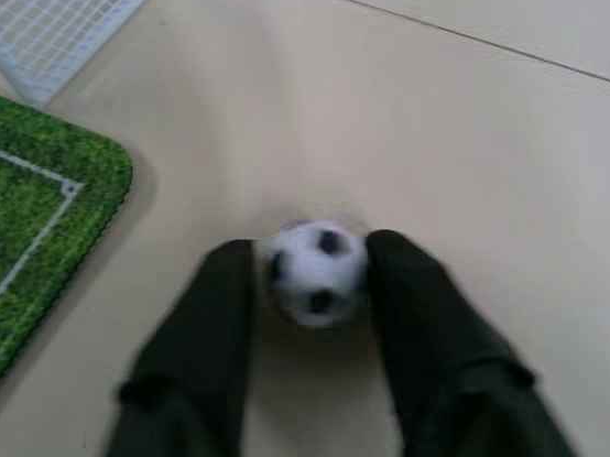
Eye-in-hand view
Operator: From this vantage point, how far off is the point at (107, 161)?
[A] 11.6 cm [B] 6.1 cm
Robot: A
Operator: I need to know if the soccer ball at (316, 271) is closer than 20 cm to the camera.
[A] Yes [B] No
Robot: A
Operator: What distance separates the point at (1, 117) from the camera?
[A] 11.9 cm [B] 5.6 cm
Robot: A
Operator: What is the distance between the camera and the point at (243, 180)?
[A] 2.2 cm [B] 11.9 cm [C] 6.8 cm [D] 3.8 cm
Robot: B
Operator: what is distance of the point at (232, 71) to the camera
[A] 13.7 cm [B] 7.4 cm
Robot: A
